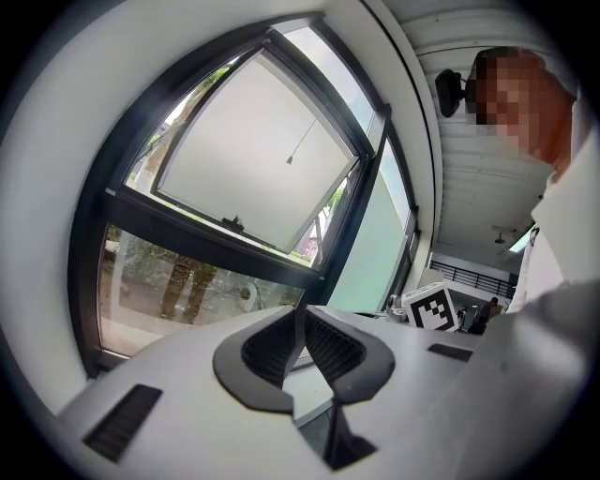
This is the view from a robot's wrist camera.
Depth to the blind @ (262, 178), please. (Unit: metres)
0.66 metres
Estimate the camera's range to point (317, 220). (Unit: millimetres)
859 millimetres
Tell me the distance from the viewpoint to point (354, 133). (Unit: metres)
0.63 metres
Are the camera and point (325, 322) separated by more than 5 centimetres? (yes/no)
yes
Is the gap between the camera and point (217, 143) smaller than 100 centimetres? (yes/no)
yes
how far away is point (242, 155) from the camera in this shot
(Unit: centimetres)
56 centimetres
